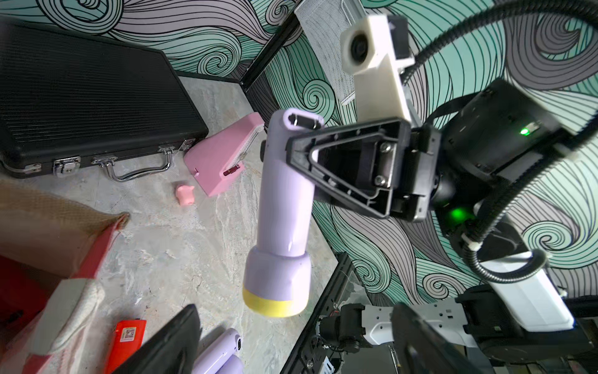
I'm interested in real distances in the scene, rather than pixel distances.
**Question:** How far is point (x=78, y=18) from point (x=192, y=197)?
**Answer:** The direct distance between point (x=78, y=18) and point (x=192, y=197) works out to 35.8 centimetres.

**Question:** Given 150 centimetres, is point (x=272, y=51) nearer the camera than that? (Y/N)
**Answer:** Y

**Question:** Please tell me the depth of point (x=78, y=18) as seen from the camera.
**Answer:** From the lens, point (x=78, y=18) is about 37.7 centimetres away.

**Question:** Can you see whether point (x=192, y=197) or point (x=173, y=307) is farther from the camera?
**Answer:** Of point (x=192, y=197) and point (x=173, y=307), the camera is farther from point (x=192, y=197).

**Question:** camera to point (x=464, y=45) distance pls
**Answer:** From where the picture was taken, point (x=464, y=45) is about 49.6 centimetres away.

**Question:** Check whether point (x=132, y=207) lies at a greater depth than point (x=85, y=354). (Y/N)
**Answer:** Y

